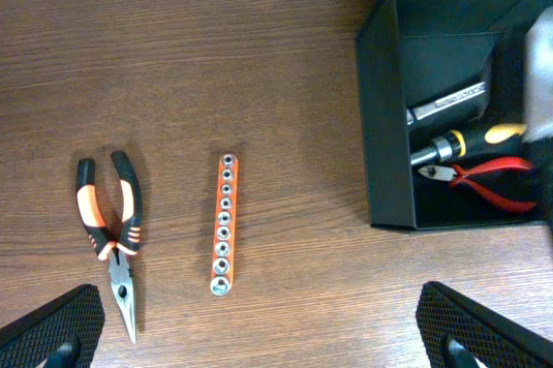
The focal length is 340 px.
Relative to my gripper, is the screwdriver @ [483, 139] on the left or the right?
Right
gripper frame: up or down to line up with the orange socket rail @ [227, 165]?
Down
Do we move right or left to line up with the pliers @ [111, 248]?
Left
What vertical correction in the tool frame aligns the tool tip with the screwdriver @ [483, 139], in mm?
Down 21 mm
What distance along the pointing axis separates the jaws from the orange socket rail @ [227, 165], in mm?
202 mm
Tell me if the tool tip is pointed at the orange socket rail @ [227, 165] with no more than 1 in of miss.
No
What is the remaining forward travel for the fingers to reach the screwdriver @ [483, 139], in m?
0.204 m
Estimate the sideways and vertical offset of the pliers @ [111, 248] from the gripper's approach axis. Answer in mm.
Left 129 mm, down 105 mm
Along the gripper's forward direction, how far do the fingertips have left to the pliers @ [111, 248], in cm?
16.2 cm
